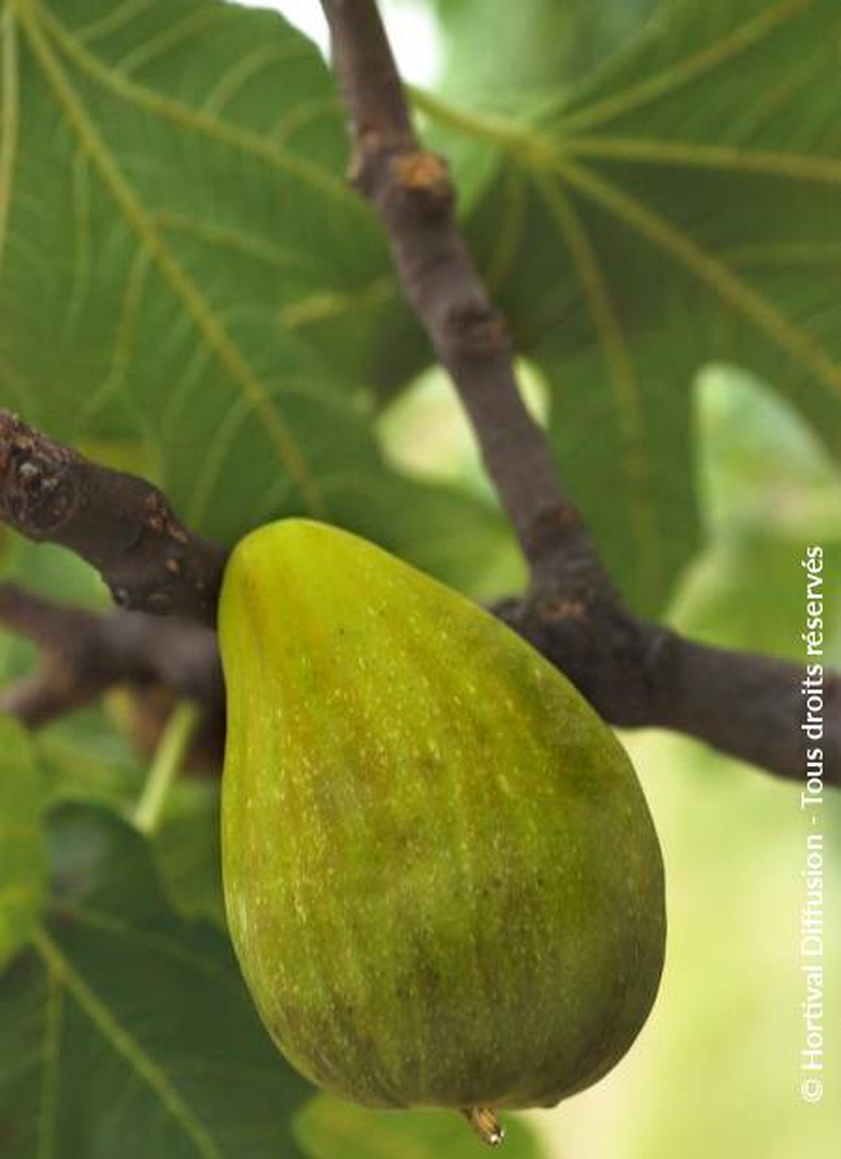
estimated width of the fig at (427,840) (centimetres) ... 5
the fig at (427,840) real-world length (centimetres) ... 7
